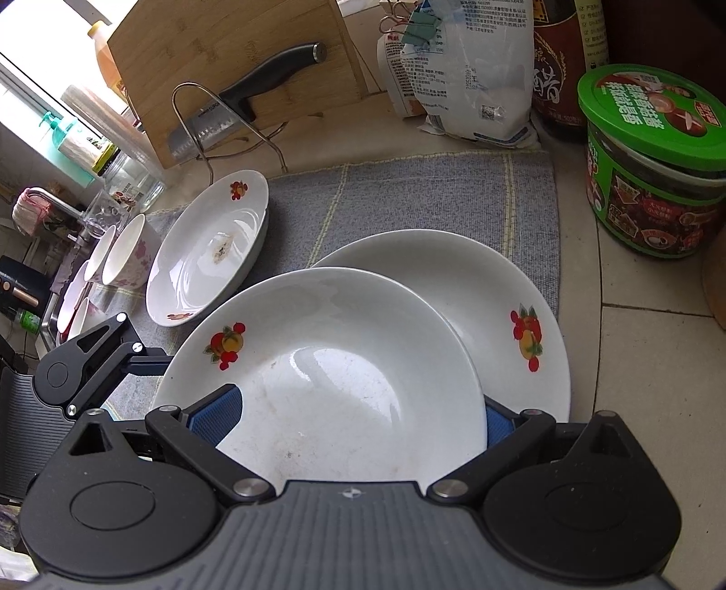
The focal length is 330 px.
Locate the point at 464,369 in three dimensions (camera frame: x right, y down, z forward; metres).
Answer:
(0.041, 0.023, 0.115)

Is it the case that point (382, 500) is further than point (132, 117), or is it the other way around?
point (132, 117)

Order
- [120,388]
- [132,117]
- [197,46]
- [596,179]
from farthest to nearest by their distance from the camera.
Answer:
[132,117] → [120,388] → [197,46] → [596,179]

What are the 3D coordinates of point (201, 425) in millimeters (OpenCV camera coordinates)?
(-49, 39, 99)

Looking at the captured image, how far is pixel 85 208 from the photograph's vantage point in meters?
0.89

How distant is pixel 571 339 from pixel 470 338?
0.06m

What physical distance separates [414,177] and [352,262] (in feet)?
0.36

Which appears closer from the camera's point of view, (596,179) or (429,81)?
(596,179)

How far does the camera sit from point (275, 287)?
17.0 cm

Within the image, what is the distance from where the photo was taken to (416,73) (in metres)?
0.21

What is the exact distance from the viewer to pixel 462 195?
21.7 centimetres

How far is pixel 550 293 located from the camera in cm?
16.0

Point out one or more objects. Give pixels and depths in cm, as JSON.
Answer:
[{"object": "knife", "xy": [254, 90], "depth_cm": 26.0}, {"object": "grey mat", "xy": [408, 200], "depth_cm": 23.9}, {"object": "smaller plate", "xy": [214, 244], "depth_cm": 33.5}, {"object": "white fruit-print plate", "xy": [326, 386], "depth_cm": 16.0}, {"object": "cutting board", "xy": [218, 46], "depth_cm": 25.0}]

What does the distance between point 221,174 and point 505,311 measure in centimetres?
41.7

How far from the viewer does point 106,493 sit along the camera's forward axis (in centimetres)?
4.3

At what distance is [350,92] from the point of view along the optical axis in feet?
0.81

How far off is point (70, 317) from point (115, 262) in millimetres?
388

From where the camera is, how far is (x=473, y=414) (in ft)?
0.35
